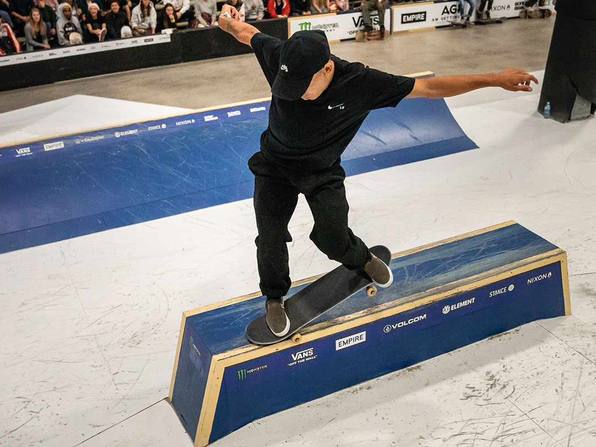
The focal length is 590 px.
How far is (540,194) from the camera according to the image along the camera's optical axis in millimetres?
6207

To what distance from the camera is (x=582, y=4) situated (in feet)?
24.3

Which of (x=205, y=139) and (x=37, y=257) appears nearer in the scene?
(x=37, y=257)

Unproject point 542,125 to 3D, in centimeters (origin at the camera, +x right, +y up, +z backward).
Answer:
(330, 133, -799)

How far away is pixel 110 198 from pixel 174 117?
1.45m

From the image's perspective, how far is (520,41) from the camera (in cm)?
1296

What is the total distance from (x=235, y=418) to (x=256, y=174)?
1.42 m

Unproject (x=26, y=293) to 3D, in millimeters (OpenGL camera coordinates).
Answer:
(-2269, -586, -4959)

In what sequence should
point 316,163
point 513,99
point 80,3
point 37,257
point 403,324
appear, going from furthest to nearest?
point 80,3 > point 513,99 > point 37,257 > point 403,324 > point 316,163

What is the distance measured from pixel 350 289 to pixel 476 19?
1369cm

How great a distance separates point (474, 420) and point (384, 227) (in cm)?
254

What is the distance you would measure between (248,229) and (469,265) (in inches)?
95.0

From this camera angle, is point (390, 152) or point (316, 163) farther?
point (390, 152)

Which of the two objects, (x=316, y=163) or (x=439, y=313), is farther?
(x=439, y=313)

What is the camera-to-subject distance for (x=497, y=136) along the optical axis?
25.2 feet

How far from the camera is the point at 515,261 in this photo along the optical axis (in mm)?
4034

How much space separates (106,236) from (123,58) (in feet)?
24.3

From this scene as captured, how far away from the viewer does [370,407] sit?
358 centimetres

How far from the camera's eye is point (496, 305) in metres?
4.04

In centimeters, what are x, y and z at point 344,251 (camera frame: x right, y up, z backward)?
(25, -15, -320)

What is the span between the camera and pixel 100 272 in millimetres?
5206

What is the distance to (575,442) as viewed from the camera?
3.25 metres

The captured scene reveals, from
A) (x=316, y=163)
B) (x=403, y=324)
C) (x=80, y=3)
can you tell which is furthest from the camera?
(x=80, y=3)
